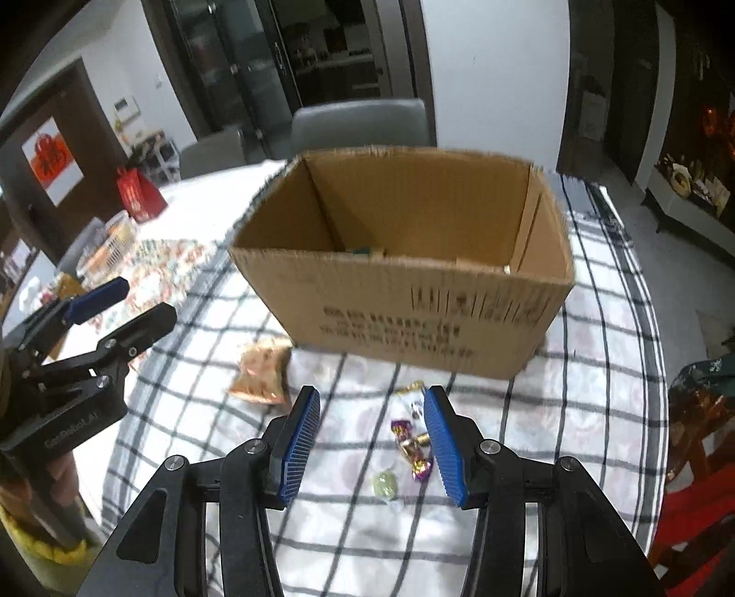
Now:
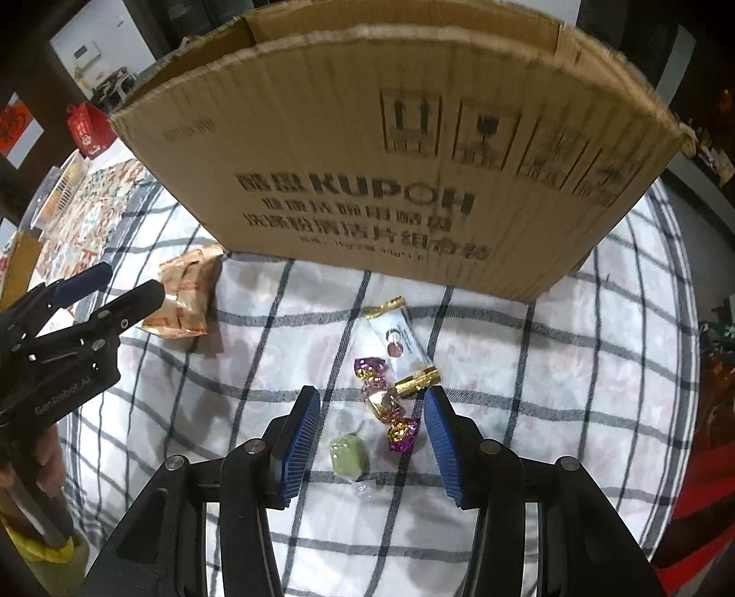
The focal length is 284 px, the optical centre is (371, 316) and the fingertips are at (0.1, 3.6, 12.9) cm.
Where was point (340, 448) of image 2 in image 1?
[379, 479]
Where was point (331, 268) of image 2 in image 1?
[374, 361]
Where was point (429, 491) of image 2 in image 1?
[442, 508]
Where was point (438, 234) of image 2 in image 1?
[442, 344]
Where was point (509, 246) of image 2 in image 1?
[484, 349]
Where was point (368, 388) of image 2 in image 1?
[399, 439]
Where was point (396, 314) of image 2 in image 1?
[418, 392]
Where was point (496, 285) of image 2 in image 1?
[484, 370]
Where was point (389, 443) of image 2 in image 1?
[413, 476]
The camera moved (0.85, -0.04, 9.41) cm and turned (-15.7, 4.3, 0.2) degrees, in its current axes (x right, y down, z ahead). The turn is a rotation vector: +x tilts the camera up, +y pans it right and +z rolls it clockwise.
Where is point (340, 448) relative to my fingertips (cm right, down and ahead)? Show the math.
Same point in image 1: (379, 479)
Lens distortion: too large to triangulate
Estimated depth ≈ 15.1 cm
Right of the camera ≈ -1.8 cm
Down from the camera ≈ 7.7 cm
Offset = (right, down, depth) − fingertips = (-1.8, 7.7, 15.1) − (0.1, 3.6, 12.9) = (-1.9, 4.1, 2.2) cm
Between the fingers? no
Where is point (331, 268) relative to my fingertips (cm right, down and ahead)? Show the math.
Same point in image 1: (374, 361)
Lens distortion: small
Corrected for the turn = (374, 361) rotated by (15.7, -4.3, -0.2) degrees = (353, 283)
Parallax in x = 353 − 331 = 22 px
Pixels from centre = 353 − 371 = -18 px
Depth = (focal length × move right − pixels from centre × move ahead) ÷ parallax = (284 × 0.85 − (-18) × 9.41) ÷ 22 = (241.4 − (-169.38)) ÷ 22 = 410.78 ÷ 22 = 18.7 cm
Right of the camera = (x − centre x) × depth ÷ focal length = (331 − 371) × 18.7 ÷ 284 = -2.6 cm
Down from the camera = (y − centre y) × depth ÷ focal length = (268 − 316) × 18.7 ÷ 284 = -3.2 cm
Offset = (right, down, depth) − fingertips = (-2.6, -3.2, 18.7) − (0.1, 3.6, 12.9) = (-2.7, -6.8, 5.8) cm
Between the fingers? no
